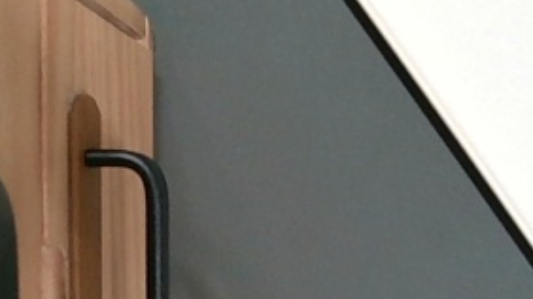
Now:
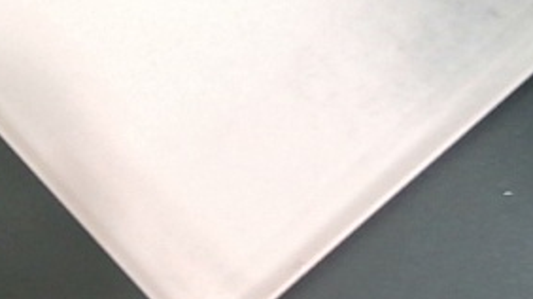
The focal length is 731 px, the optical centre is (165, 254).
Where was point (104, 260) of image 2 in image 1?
out of view
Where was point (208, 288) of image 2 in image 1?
out of view
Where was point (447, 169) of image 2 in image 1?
out of view
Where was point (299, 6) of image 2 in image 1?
out of view
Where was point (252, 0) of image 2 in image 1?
out of view
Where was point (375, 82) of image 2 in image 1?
out of view
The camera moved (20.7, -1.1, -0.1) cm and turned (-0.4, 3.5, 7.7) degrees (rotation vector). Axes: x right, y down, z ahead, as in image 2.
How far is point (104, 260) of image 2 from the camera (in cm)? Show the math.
Same point in image 1: out of view, so can't triangulate
Depth ~ 39.0 cm
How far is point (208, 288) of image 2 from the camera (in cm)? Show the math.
Same point in image 1: out of view, so can't triangulate
Depth ~ 38.3 cm
